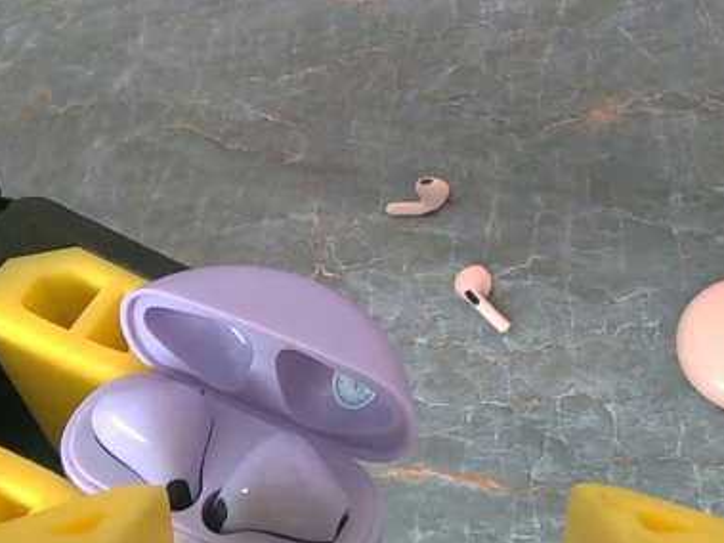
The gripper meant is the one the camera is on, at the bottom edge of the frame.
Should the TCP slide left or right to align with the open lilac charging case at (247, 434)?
left
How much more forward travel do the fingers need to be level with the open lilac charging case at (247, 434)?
17 millimetres
